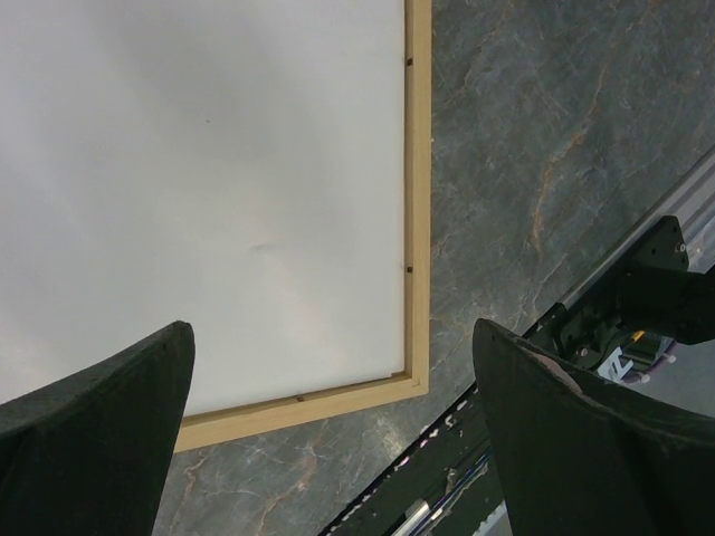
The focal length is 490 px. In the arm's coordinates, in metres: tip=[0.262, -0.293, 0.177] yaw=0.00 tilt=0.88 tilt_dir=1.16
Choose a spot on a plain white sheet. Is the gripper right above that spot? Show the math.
Plain white sheet: at (130, 155)
Where the gripper would land: (214, 277)
Gap right in the picture ~ -0.046 m
Gap up in the picture ~ 0.071 m
Picture right, in the arm's axes = (cos(yaw), sin(yaw)) = (cos(0.00), sin(0.00)) = (1.000, 0.000)
Picture up, in the arm's axes = (-sin(yaw), cos(yaw)) = (0.000, 1.000)
Move = gap right * picture right + gap up * picture up = -0.046 * (1.000, 0.000) + 0.071 * (0.000, 1.000) = (-0.046, 0.071) m
Goal = tip + move = (0.262, -0.293) + (-0.046, 0.071) = (0.216, -0.222) m
Distance to move = sqrt((-0.046)**2 + 0.071**2) = 0.085 m
Lined up (within 0.02 m)? 0.085 >= 0.02, so no
